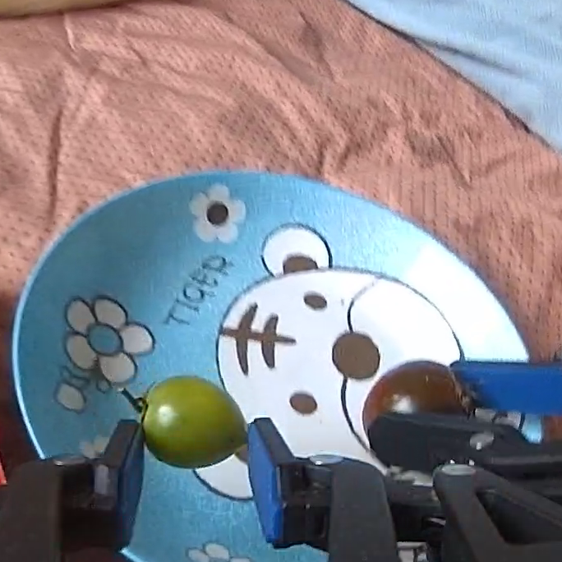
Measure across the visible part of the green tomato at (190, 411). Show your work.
Real size ≈ 2.4 cm
Opposite edges: (183, 375), (203, 468)
Size in pixels = √((203 - 183)² + (468 - 375)²) = 95 px
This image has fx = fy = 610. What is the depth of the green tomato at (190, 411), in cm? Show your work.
Distance from the camera = focal length · real size / size in pixels = 610 · 2.4 / 95 = 15.4 cm
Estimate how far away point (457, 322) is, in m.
0.26
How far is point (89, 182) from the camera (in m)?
0.30
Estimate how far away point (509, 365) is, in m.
0.19
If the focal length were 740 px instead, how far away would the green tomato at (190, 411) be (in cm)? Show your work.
Distance from the camera = focal length · real size / size in pixels = 740 · 2.4 / 95 = 18.7 cm
